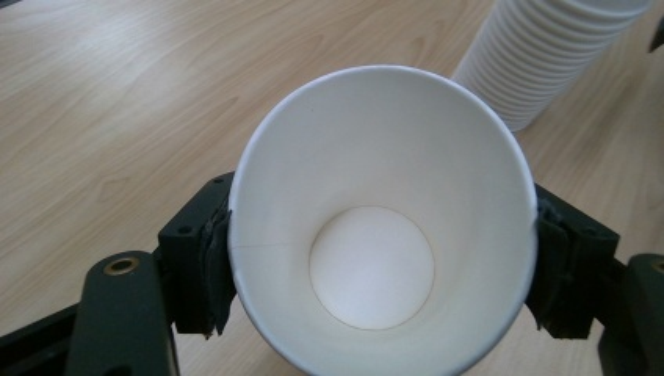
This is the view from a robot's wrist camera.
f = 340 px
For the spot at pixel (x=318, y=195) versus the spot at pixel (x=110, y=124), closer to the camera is the spot at pixel (x=318, y=195).
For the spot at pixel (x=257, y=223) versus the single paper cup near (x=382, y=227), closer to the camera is the spot at pixel (x=257, y=223).
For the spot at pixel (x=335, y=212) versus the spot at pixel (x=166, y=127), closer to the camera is the spot at pixel (x=335, y=212).
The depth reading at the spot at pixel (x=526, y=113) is 249 millimeters.
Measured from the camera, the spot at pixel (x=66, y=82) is 238 millimeters away.
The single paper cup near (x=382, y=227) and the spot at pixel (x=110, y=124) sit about 205 millimeters from each other.
